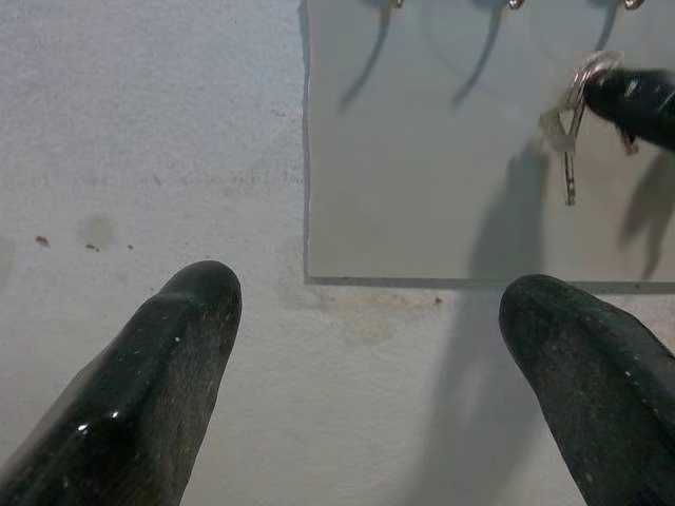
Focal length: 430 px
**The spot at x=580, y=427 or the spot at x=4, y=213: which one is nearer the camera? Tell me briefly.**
The spot at x=580, y=427, I think.

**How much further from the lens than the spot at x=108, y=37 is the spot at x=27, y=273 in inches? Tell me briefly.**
The spot at x=27, y=273 sits 2.1 inches further back.

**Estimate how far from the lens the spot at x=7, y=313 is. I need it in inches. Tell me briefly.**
Looks like 12.3 inches.

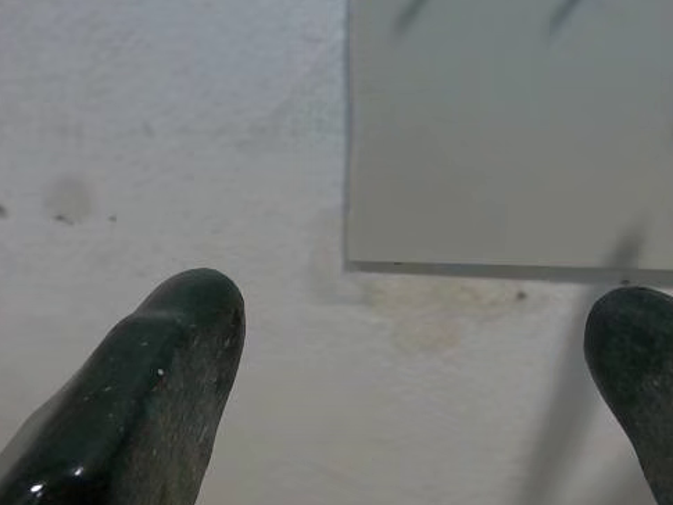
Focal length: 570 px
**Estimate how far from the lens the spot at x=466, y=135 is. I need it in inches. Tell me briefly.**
Looks like 10.3 inches.

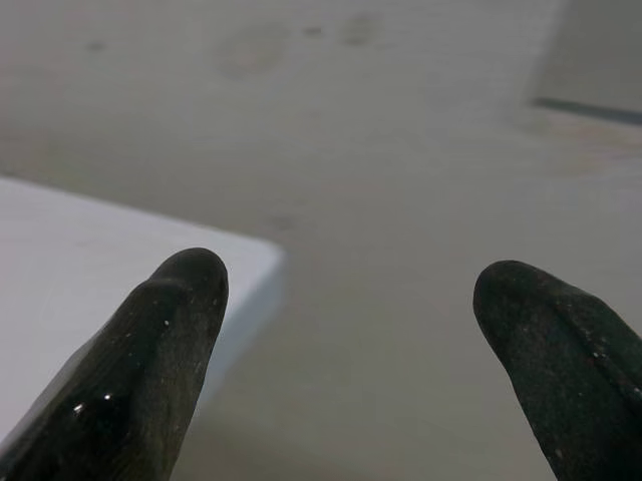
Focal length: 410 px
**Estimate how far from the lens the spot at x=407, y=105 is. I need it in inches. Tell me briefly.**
Looks like 13.5 inches.

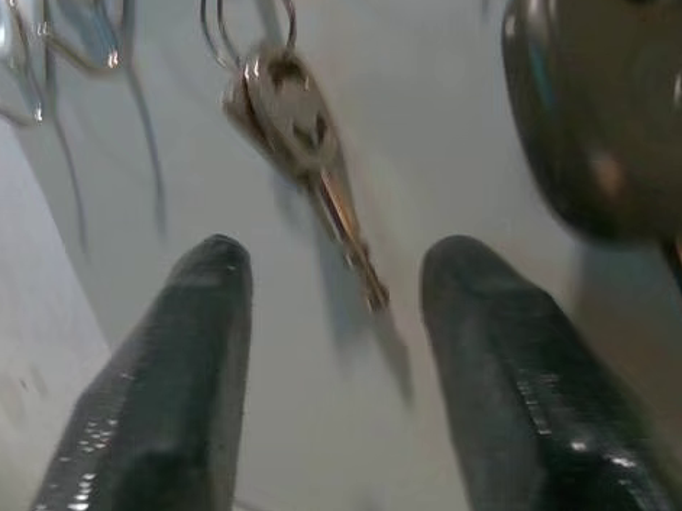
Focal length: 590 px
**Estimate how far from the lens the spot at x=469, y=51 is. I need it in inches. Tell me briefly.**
Looks like 3.6 inches.

